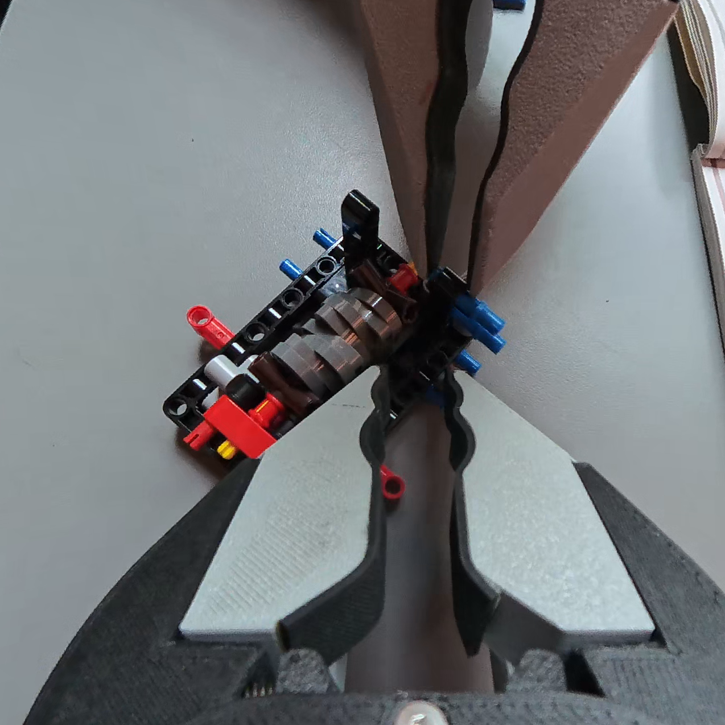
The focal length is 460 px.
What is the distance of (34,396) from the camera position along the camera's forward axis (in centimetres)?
16.1

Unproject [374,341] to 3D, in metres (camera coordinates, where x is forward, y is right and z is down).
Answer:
(0.134, 0.005, -0.005)

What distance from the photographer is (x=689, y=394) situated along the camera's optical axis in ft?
0.48

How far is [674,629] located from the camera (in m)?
0.06

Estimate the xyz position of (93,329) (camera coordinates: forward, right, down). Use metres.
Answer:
(0.168, -0.088, -0.009)

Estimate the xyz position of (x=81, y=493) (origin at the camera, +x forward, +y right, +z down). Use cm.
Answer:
(14.9, -8.4, 4.1)

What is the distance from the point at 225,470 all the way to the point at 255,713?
0.340ft

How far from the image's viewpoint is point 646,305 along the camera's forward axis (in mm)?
158

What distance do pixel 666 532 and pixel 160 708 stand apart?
5.68 inches

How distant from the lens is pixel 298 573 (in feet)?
0.23

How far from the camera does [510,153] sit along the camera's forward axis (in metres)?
0.10

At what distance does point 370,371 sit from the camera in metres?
0.13

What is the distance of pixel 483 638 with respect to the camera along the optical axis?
7.1 cm

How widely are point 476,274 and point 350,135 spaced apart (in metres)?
0.10

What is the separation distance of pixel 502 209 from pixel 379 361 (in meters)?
0.06

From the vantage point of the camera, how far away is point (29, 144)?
19.6 cm
